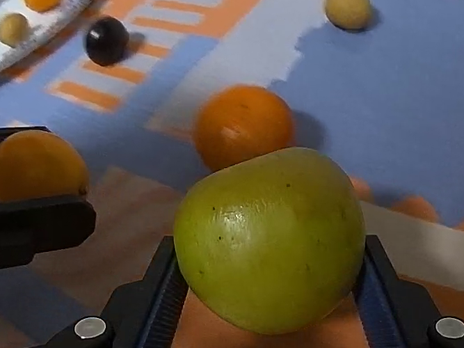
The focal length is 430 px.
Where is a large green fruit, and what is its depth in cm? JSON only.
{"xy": [268, 234], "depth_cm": 8.9}
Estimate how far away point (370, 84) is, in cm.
21.6
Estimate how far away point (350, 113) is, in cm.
20.4
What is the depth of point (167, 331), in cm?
9.1
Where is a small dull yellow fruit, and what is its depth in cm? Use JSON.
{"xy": [346, 4], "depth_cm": 23.9}
